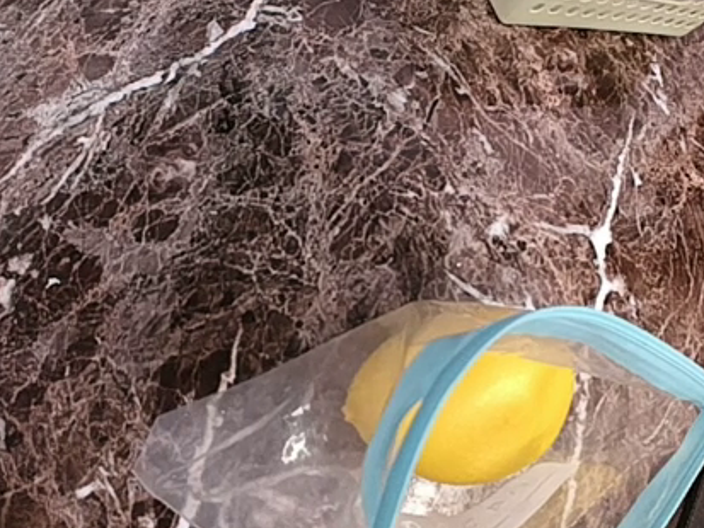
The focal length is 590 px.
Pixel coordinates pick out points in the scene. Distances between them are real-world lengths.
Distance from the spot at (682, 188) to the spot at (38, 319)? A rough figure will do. 37 centimeters
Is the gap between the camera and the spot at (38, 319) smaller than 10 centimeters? No
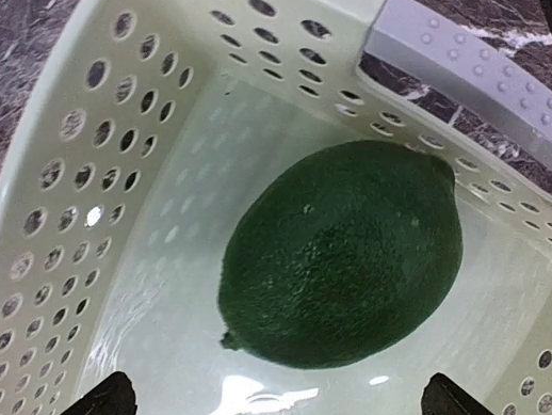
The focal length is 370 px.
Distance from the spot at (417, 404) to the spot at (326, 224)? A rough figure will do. 11 centimeters
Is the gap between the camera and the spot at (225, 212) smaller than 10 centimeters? No
